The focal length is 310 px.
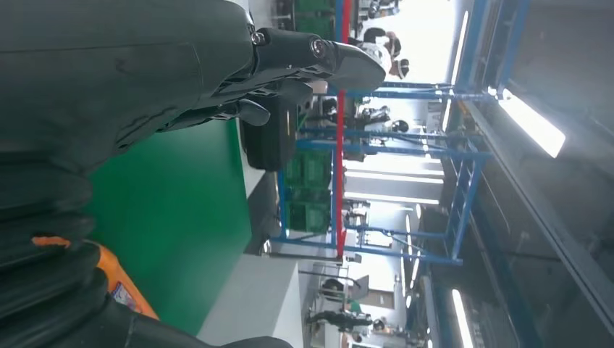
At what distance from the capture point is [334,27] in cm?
227.9
